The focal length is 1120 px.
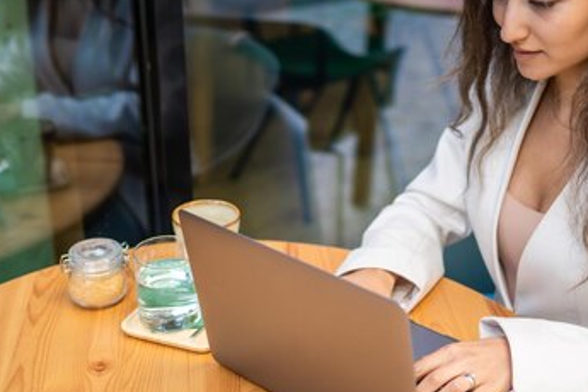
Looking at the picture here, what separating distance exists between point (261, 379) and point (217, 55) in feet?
5.14

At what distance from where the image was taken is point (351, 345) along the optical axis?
1247 mm

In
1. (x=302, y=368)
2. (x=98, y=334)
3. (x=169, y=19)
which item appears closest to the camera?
(x=302, y=368)

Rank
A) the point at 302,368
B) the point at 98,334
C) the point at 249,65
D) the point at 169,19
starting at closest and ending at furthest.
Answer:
1. the point at 302,368
2. the point at 98,334
3. the point at 169,19
4. the point at 249,65

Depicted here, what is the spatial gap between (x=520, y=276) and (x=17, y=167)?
1.33 metres

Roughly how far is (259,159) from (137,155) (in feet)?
1.94

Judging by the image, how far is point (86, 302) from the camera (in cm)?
171

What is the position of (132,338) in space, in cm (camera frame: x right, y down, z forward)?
(-24, 21, 164)

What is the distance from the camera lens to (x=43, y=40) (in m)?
2.53

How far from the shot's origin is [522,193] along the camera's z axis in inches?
71.7

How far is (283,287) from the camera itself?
1.28 metres

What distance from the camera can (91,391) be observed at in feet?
4.96

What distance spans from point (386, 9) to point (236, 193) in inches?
27.7

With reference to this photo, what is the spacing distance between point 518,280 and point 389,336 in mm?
635

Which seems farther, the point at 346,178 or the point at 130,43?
the point at 346,178

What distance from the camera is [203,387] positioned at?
59.5 inches

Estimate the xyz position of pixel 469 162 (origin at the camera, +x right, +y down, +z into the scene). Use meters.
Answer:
(0.30, -0.06, 1.91)

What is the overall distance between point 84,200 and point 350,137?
0.98 metres

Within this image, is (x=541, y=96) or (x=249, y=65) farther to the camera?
(x=249, y=65)

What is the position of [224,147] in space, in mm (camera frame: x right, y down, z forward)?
(-189, -132, 3028)

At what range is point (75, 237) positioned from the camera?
2724 millimetres

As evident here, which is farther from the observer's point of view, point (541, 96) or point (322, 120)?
point (322, 120)

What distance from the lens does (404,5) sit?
128 inches
